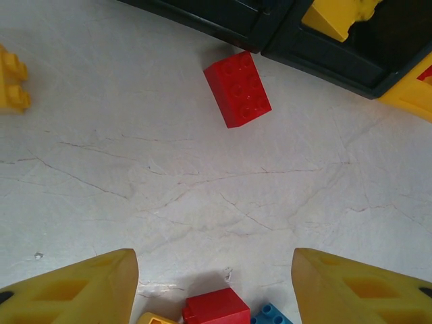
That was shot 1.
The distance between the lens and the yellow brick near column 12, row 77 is 137 millimeters.
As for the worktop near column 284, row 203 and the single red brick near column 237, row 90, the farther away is the worktop.
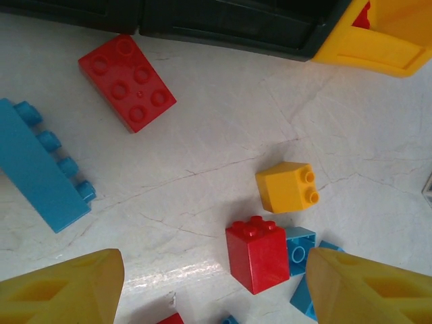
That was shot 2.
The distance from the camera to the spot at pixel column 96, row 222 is 163 millimeters.
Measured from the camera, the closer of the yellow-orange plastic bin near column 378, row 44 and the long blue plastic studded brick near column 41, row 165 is the long blue plastic studded brick.
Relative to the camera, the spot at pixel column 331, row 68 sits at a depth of 237 millimeters.
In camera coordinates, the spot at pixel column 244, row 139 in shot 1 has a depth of 215 millimeters.
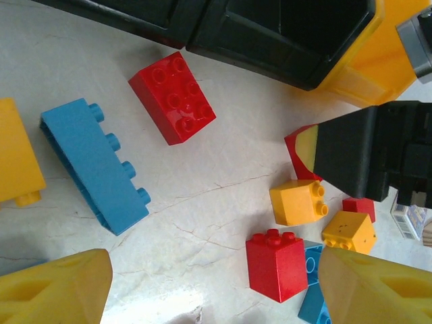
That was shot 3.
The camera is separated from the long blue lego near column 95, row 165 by 120 millimeters.
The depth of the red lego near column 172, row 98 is 157 millimeters.
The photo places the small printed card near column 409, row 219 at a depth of 347 millimeters.
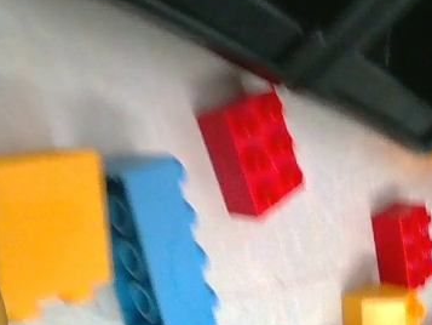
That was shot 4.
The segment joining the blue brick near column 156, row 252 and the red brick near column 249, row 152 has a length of 62 millimeters.
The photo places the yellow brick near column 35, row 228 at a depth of 126 millimeters.
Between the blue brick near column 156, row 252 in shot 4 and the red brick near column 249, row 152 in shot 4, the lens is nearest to the blue brick.
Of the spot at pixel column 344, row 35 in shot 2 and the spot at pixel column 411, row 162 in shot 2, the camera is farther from the spot at pixel column 411, row 162 in shot 2.
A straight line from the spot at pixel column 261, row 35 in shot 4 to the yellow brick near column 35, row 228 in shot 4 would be 99 millimeters long.
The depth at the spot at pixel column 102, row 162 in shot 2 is 162 millimeters.
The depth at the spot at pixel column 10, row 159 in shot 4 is 125 millimeters.
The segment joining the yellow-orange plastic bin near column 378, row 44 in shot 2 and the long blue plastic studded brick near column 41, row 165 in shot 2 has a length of 237 millimeters.
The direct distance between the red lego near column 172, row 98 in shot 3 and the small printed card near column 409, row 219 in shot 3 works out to 360 millimeters.
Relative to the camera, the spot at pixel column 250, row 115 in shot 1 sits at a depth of 194 millimeters.
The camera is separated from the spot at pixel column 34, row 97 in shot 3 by 134 millimeters.
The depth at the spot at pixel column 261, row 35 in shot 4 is 169 millimeters.
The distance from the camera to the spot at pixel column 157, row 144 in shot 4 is 187 millimeters.
